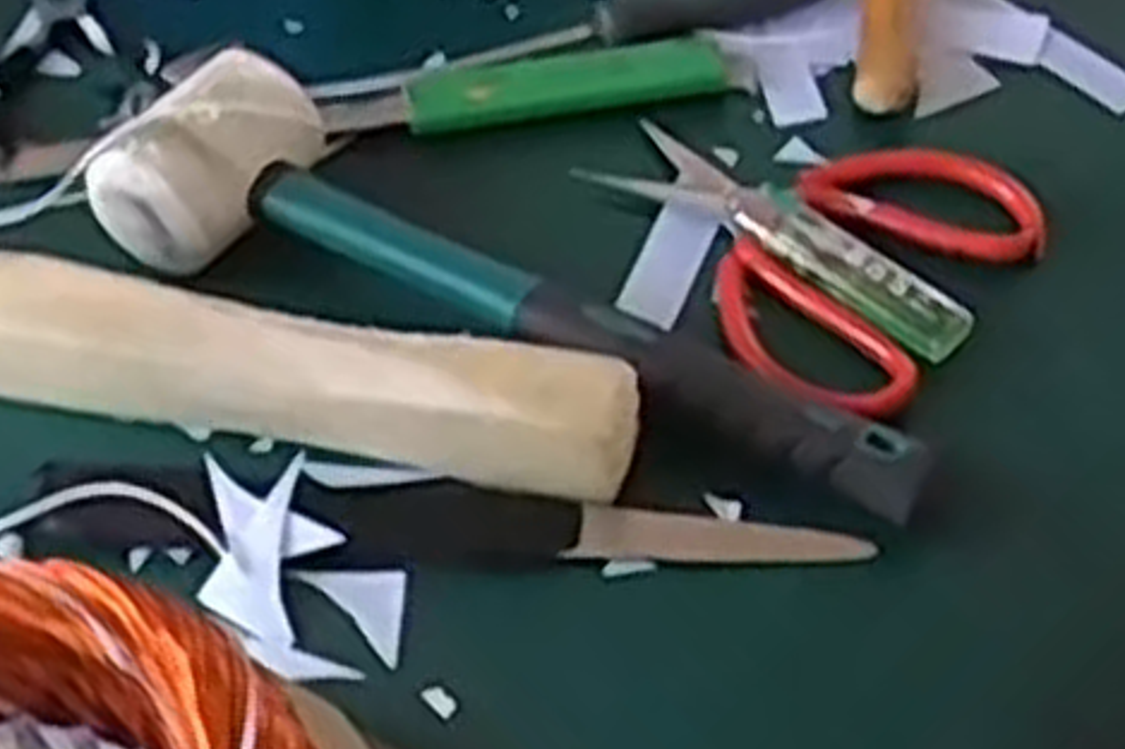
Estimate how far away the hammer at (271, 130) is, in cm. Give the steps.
Edge pixels: (157, 97), (894, 524)
Actual size across the view ≈ 26.9 cm
Apparent size = √((894 − 157)² + (524 − 97)²) = 852 px
Focal length ≈ 1670 px
Distance from the camera = focal length × actual size ÷ apparent size = 1670 × 26.9 ÷ 852 = 52.7 cm
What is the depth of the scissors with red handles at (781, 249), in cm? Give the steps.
Edge pixels: (580, 178), (1021, 181)
Actual size across the view ≈ 15.2 cm
Apparent size = √((1021 − 580)² + (181 − 178)²) = 441 px
Distance from the camera = focal length × actual size ÷ apparent size = 1670 × 15.2 ÷ 441 = 57.6 cm
